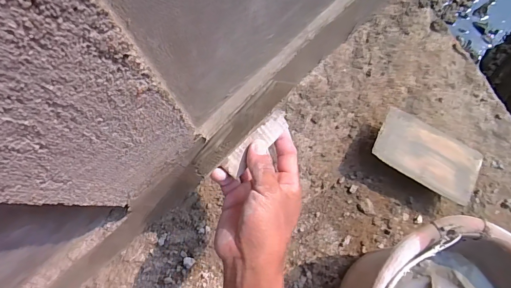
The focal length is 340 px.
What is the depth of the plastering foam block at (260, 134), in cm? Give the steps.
Edge pixels: (226, 172), (285, 114)
Actual size: about 7.9 cm
Apparent size = sqrt((285 - 226)^2 + (172 - 114)^2) = 83 px
Depth = focal length * actual size / apparent size = 340 * 7.9 / 83 = 32.4 cm
